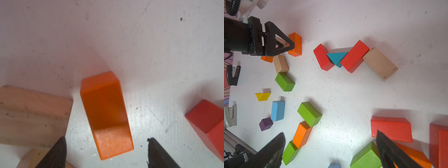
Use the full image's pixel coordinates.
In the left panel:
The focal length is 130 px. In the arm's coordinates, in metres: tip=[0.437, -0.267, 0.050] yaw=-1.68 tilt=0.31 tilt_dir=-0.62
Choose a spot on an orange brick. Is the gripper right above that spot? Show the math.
Orange brick: pixel (106, 116)
Where the gripper would land: (104, 138)
Offset right in the image ≈ 0.001 m
Offset up in the image ≈ 0.018 m
Image right, in the arm's axes = (cos(yaw), sin(yaw)) = (cos(-1.68), sin(-1.68)) = (-0.109, -0.994)
Image up, in the arm's axes = (-sin(yaw), cos(yaw)) = (0.994, -0.109)
Move = offset right × image right + offset up × image up = 0.001 × (-0.109, -0.994) + 0.018 × (0.994, -0.109) = (0.018, -0.003) m
Target = tip + move = (0.437, -0.267) + (0.018, -0.003) = (0.455, -0.270) m
Length of the move = √(0.018² + (-0.003)²) = 0.018 m
Lined up (within 0.02 m)? 0.018 < 0.02, so yes
